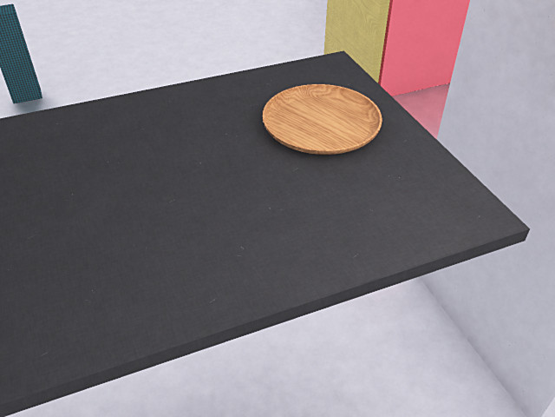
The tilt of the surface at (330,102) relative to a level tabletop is 0 deg.
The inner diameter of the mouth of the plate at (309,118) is 8.4 inches.
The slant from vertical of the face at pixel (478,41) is 0 deg.
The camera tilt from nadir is 47 deg.
